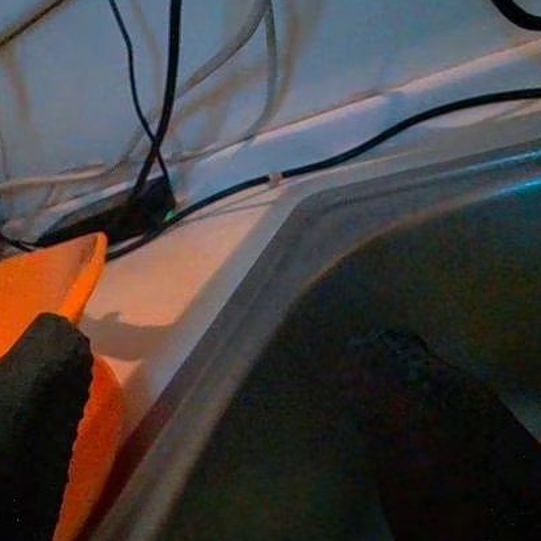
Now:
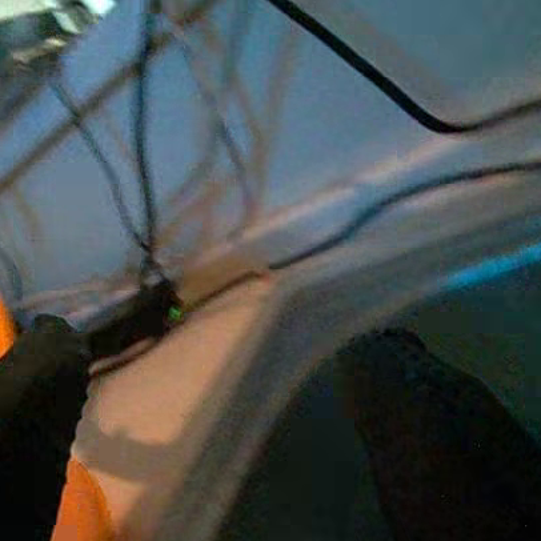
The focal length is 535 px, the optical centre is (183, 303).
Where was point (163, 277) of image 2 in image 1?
[163, 175]
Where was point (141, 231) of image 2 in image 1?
[152, 122]
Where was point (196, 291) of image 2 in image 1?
[195, 193]
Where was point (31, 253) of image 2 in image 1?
[18, 132]
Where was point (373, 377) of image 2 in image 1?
on the gripper
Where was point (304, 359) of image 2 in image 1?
[320, 259]
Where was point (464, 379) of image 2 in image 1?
on the gripper
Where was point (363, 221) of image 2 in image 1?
[388, 136]
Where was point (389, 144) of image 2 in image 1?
[436, 53]
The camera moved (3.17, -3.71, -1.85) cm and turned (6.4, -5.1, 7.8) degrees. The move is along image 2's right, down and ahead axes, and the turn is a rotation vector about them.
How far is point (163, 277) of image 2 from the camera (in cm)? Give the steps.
Same point in image 1: (163, 175)
Lens distortion: small
Corrected for the turn = (163, 175) rotated by (-6.4, 5.1, -7.8) degrees = (198, 237)
Disparity in y = 237 - 277 = -40 px
Pixels from centre = 237 - 303 = -66 px
Depth = (focal length × move down - pixels from centre × move ahead) / disparity = (535 × (-3.71) - (-66) × (-1.85)) / (-40) = (-1984.85 - 122.1) / (-40) = -2106.95 / (-40) = 52.7 cm
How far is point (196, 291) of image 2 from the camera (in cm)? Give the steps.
Same point in image 1: (195, 193)
Lens distortion: small
Corrected for the turn = (195, 193) rotated by (-6.4, 5.1, -7.8) degrees = (231, 250)
Disparity in y = 250 - 291 = -41 px
Pixels from centre = 250 - 303 = -53 px
Depth = (focal length × move down - pixels from centre × move ahead) / disparity = (535 × (-3.71) - (-53) × (-1.85)) / (-41) = (-1984.85 - 98.05) / (-41) = -2082.9 / (-41) = 50.8 cm
